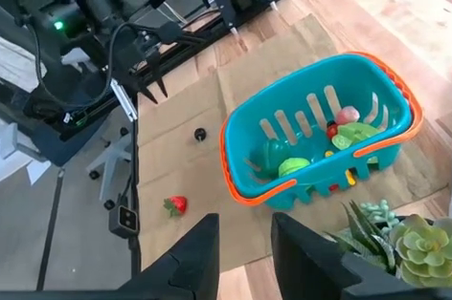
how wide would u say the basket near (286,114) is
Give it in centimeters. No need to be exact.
24 cm
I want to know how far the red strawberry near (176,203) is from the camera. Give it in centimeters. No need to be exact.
Its depth is about 54 cm.
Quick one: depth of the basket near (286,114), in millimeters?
I'd say 478 mm.
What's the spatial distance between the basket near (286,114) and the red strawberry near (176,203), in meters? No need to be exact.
Roughly 0.24 m.
